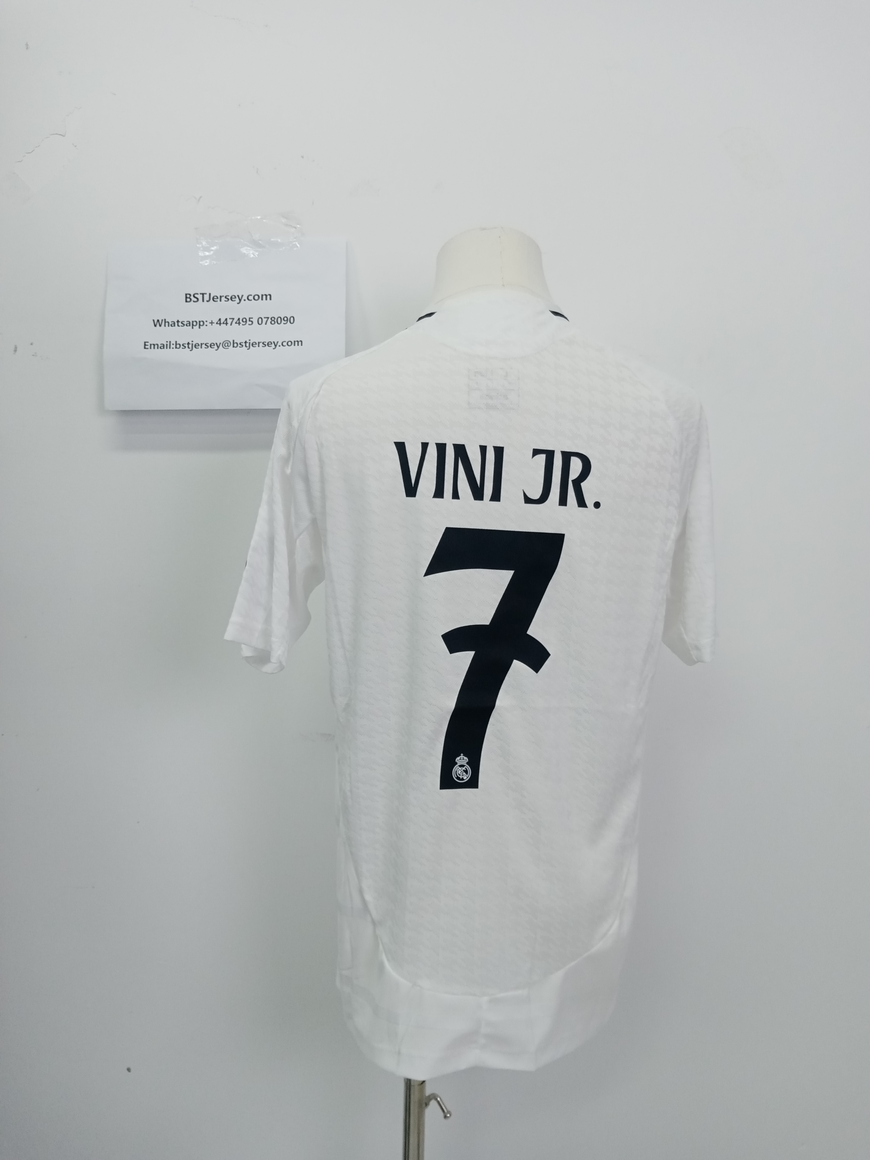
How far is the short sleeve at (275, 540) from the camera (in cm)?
91.8
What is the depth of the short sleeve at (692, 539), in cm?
96.5
